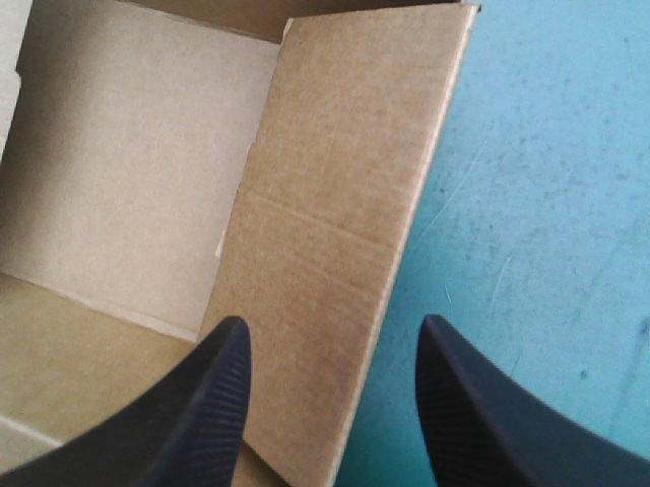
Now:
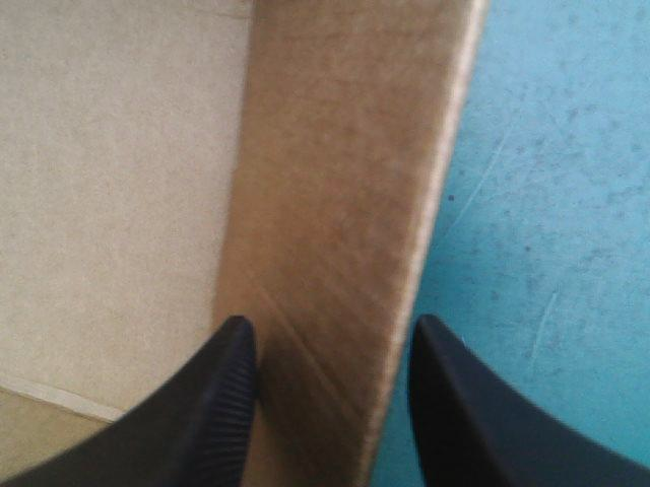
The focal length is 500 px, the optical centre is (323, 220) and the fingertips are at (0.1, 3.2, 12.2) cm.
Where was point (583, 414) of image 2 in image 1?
[526, 342]
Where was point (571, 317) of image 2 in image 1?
[519, 273]
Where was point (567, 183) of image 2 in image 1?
[518, 184]
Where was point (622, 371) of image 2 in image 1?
[553, 312]
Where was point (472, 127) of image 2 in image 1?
[458, 145]
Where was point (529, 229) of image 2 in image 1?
[493, 214]
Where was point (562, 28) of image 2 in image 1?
[517, 87]
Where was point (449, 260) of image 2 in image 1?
[438, 232]
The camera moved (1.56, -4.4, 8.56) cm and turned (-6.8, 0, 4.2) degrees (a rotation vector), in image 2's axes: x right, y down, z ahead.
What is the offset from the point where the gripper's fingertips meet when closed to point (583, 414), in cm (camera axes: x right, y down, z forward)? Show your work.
In image 1: (526, 342)
Lens distortion: small
Without the rotation = (526, 342) rotated by (6.8, 0, -4.2) degrees = (528, 266)
Disparity in y = 266 − 414 = -148 px
Pixels from centre = 266 − 220 = 46 px
Depth = (focal length × move down − pixels from centre × move ahead) ÷ disparity = (500 × (-4.4) − 46 × 8.56) ÷ (-148) = (-2200 − 393.76) ÷ (-148) = -2593.76 ÷ (-148) = 17.5 cm
Right of the camera = (x − centre x) × depth ÷ focal length = (583 − 323) × 17.5 ÷ 500 = 9.1 cm
Down from the camera = (y − centre y) × depth ÷ focal length = (414 − 220) × 17.5 ÷ 500 = 6.8 cm
From the fingertips = (right, down, depth) − fingertips = (9.1, 6.8, 17.5) − (0.1, 3.2, 12.2) = (9.0, 3.6, 5.3) cm
Is that point where the fingertips would close? no
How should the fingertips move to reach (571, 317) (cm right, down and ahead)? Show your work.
In image 1: (519, 273)
Lens distortion: small
Without the rotation = (519, 273) rotated by (6.8, 0, -4.2) degrees = (519, 199)
Disparity in y = 199 − 317 = -118 px
Pixels from centre = 199 − 220 = -21 px
Depth = (focal length × move down − pixels from centre × move ahead) ÷ disparity = (500 × (-4.4) − (-21) × 8.56) ÷ (-118) = (-2200 − (-179.76)) ÷ (-118) = -2020.24 ÷ (-118) = 17.1 cm
Right of the camera = (x − centre x) × depth ÷ focal length = (571 − 323) × 17.1 ÷ 500 = 8.5 cm
Down from the camera = (y − centre y) × depth ÷ focal length = (317 − 220) × 17.1 ÷ 500 = 3.3 cm
From the fingertips = (right, down, depth) − fingertips = (8.5, 3.3, 17.1) − (0.1, 3.2, 12.2) = (8.4, 0.1, 4.9) cm
Is that point where the fingertips would close? no
